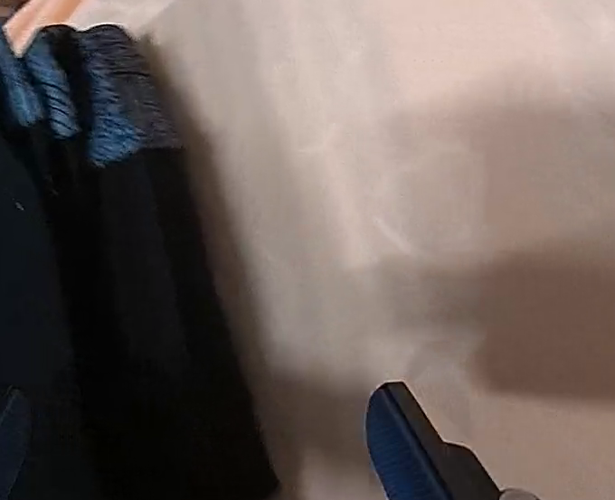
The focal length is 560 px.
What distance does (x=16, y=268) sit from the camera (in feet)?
0.429

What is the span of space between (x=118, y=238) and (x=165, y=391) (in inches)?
1.70

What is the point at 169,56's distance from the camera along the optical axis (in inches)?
7.49

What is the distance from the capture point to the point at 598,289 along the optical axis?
131 millimetres

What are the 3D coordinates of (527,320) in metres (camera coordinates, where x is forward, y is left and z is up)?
(0.139, -0.059, -0.018)

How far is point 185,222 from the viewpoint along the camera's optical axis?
0.528 ft

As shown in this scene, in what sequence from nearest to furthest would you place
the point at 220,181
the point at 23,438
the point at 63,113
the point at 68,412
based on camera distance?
the point at 23,438 < the point at 68,412 < the point at 63,113 < the point at 220,181

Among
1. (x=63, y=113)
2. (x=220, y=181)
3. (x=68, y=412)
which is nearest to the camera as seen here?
(x=68, y=412)

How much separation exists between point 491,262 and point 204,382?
0.083m

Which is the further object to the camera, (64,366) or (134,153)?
(134,153)

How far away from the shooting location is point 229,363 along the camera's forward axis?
158 mm

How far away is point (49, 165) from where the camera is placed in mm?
136

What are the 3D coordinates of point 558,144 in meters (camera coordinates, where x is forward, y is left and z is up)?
(0.134, -0.067, 0.027)

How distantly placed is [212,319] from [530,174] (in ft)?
0.319

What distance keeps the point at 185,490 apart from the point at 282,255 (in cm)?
7.6

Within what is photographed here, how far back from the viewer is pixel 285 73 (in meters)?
0.170

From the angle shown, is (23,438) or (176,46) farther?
(176,46)

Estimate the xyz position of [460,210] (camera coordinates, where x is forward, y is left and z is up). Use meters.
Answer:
(0.148, -0.042, 0.011)

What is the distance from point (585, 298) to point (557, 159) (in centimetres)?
3.6

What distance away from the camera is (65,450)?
0.393ft

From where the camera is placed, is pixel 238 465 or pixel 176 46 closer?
pixel 238 465

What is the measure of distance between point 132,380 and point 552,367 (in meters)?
0.110

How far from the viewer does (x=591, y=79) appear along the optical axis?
129mm
